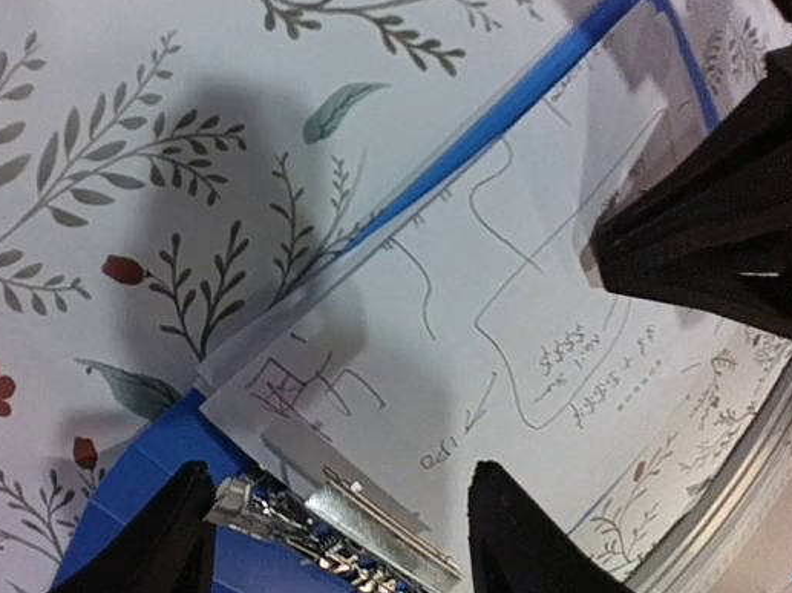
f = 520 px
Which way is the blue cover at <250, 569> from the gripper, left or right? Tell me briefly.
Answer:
Relative to my fingers, the blue cover at <250, 569> is on my left.
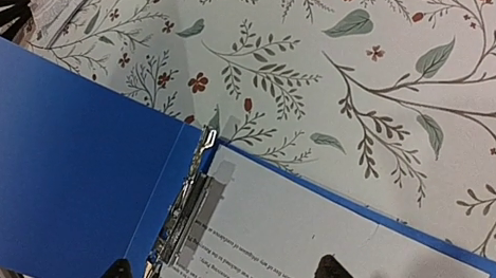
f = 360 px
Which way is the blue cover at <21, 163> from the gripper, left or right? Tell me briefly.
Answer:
Relative to my fingers, the blue cover at <21, 163> is on my left.
